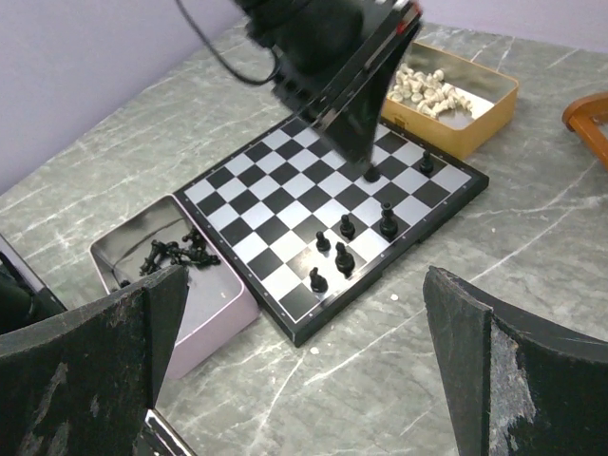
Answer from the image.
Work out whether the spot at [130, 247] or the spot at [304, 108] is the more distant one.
The spot at [130, 247].
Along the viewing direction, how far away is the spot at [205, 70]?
77 centimeters.
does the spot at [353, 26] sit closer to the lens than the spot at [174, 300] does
No.
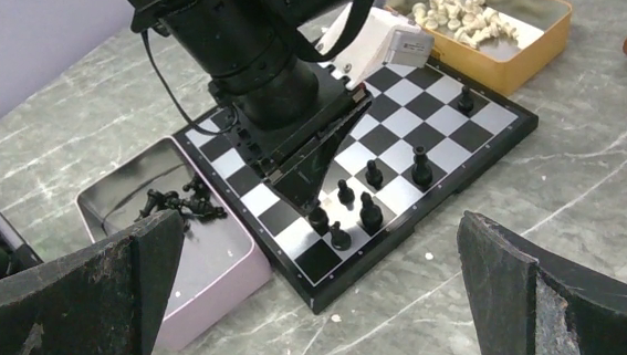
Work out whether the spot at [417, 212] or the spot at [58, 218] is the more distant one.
The spot at [58, 218].
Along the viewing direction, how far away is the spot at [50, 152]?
63 centimeters.
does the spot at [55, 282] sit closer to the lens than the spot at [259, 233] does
Yes.
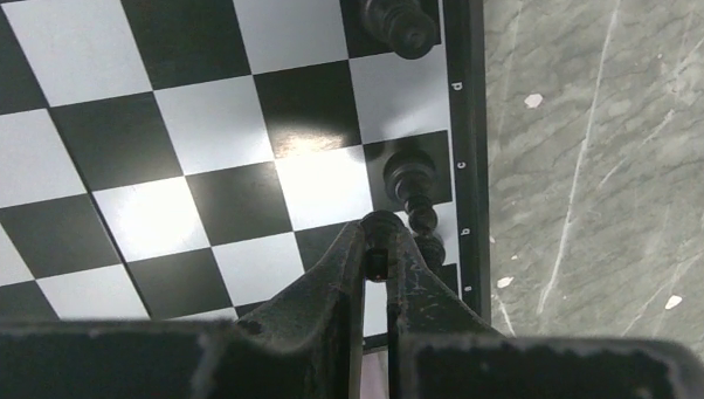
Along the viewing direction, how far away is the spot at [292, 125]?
18 centimeters.
